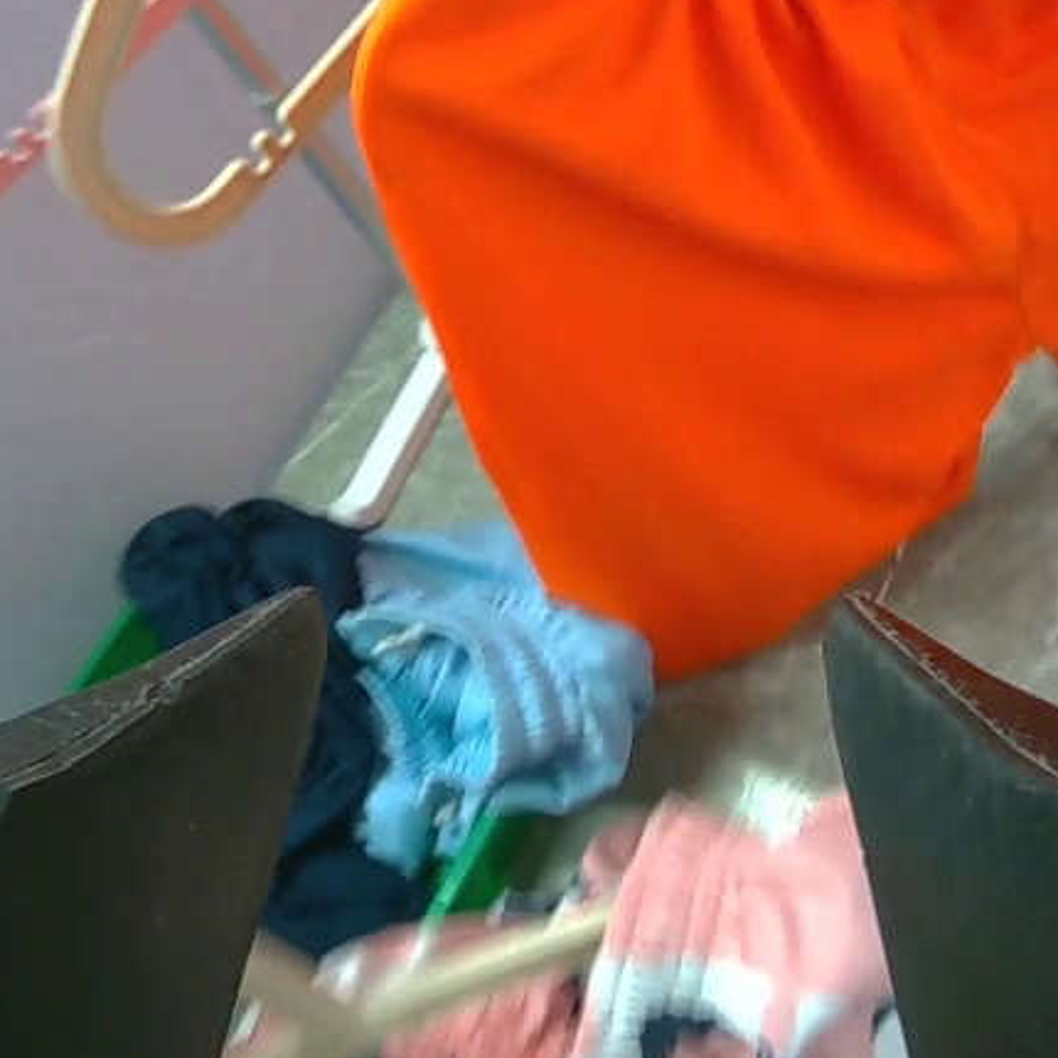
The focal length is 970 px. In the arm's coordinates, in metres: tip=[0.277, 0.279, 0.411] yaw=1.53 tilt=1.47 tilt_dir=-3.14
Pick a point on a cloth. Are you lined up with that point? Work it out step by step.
Cloth: pixel (515, 697)
Spot straight below the gripper: (934, 961)
Error right in the picture ≈ -0.153 m
Error up in the picture ≈ 0.103 m
Picture right, in the arm's axes = (cos(yaw), sin(yaw)) = (cos(1.53), sin(1.53)) = (0.041, 0.999)
Picture up, in the arm's axes = (-sin(yaw), cos(yaw)) = (-0.999, 0.041)
Move = error right · picture right + error up · picture up = -0.153 · (0.041, 0.999) + 0.103 · (-0.999, 0.041) = (-0.109, -0.149) m
New position = tip + move = (0.277, 0.279) + (-0.109, -0.149) = (0.168, 0.130) m
Length of the move = √((-0.109)² + (-0.149)²) = 0.185 m
Lined up (within 0.02 m)? 0.185 ≥ 0.02, so no
